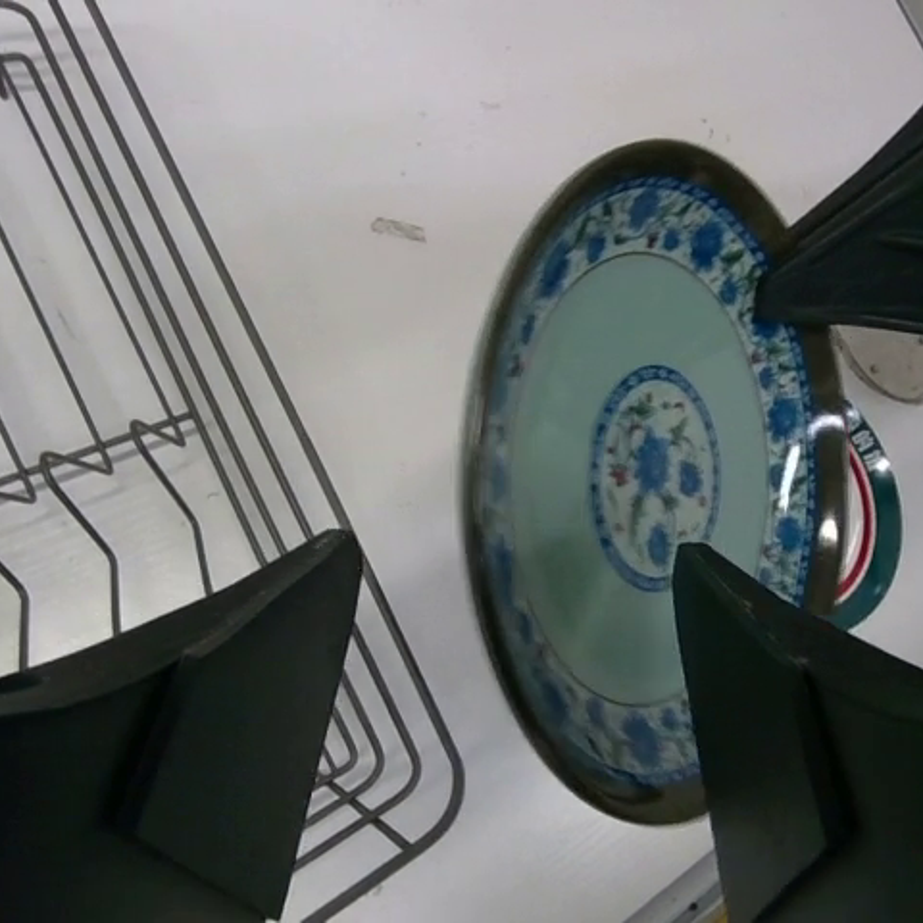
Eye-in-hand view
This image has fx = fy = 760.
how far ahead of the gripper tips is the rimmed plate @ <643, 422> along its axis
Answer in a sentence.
Along the gripper's pointing direction, the rimmed plate @ <643, 422> lies ahead of the fingertips by 50mm.
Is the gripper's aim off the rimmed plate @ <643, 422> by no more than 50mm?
Yes
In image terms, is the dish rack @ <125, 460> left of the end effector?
Yes
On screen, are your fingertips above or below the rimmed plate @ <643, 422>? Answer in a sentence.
The fingertips appear below the rimmed plate @ <643, 422> in the image.
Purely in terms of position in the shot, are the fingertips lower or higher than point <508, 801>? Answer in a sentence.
The fingertips are higher in the shot.
